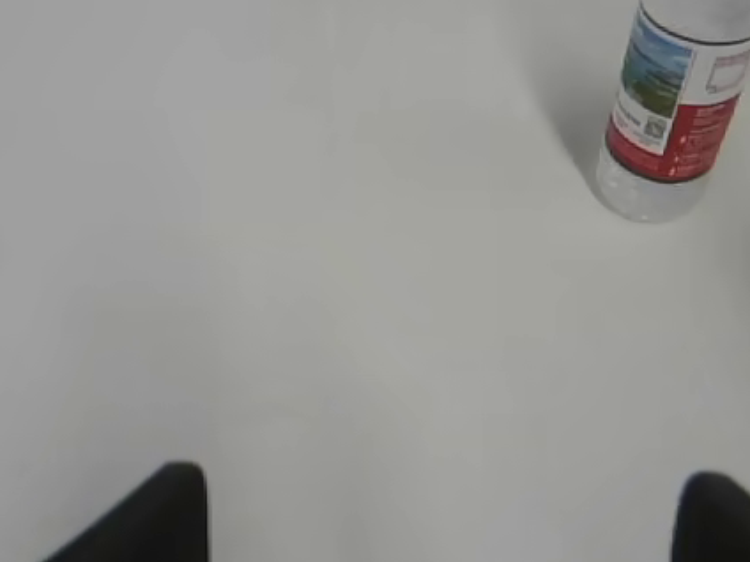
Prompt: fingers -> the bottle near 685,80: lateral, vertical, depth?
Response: 0.113 metres right, 0.016 metres up and 0.315 metres forward, gripper frame.

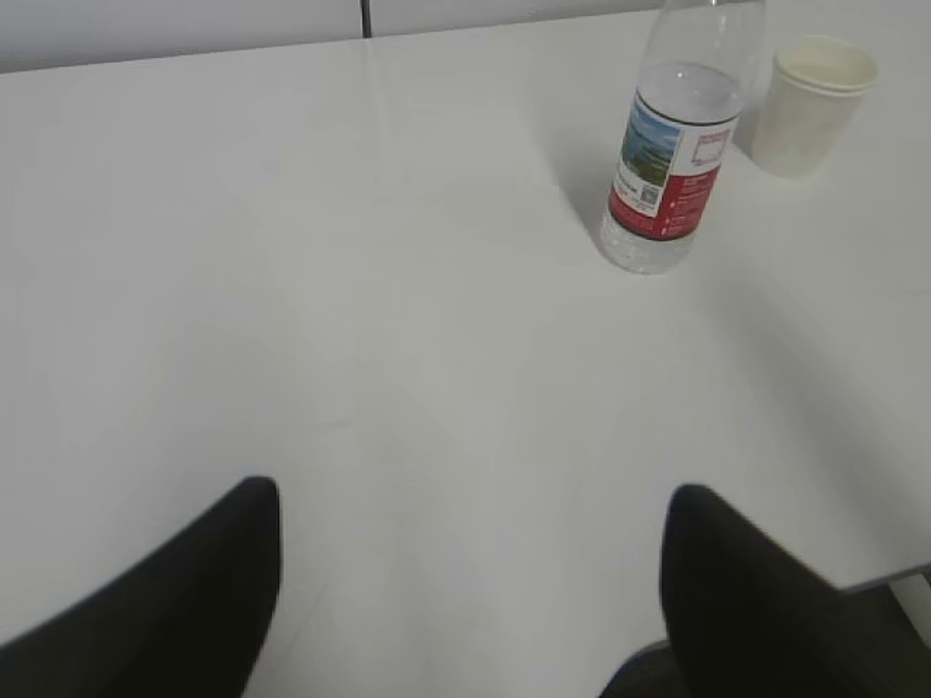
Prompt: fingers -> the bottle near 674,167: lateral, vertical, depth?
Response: 0.115 metres right, 0.013 metres up and 0.317 metres forward, gripper frame.

